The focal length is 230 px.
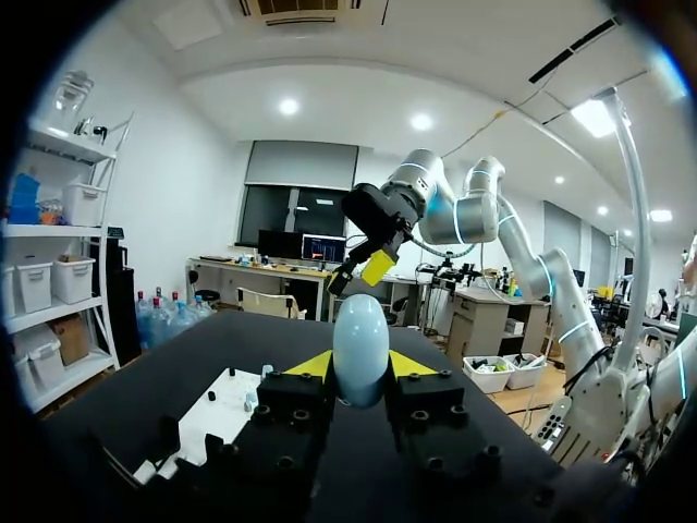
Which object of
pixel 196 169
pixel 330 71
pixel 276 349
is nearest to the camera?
pixel 276 349

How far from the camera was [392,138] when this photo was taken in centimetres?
254.0

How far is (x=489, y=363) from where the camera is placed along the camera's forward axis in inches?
60.61

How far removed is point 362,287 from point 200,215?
7.445 ft

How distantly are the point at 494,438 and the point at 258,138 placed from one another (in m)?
3.66

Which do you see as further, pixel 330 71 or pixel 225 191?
pixel 225 191

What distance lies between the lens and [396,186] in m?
0.38

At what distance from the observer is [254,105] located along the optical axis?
1.83 m

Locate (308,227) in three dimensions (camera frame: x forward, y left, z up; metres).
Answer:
(3.102, 0.700, 0.540)

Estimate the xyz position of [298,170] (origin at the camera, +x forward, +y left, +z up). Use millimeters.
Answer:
(2966, 851, 1350)

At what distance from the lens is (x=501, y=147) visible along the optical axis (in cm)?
205.0

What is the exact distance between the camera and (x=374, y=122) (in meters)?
2.20

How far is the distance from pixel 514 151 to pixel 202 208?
388.5 cm

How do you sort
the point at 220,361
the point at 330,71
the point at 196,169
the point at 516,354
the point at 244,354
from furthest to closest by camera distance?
the point at 196,169 > the point at 516,354 > the point at 330,71 > the point at 244,354 > the point at 220,361

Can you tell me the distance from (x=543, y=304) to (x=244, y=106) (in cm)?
373.6

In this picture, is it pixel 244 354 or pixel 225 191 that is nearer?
pixel 244 354

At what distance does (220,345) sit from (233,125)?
9.823ft

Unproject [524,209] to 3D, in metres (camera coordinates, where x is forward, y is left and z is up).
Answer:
(3.029, -2.762, 0.943)

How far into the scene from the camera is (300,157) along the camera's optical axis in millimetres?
2949

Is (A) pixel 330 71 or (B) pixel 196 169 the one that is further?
(B) pixel 196 169

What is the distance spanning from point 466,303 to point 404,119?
1937 mm

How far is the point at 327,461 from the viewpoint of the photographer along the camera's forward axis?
19.1 centimetres

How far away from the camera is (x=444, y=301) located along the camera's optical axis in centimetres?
265.2
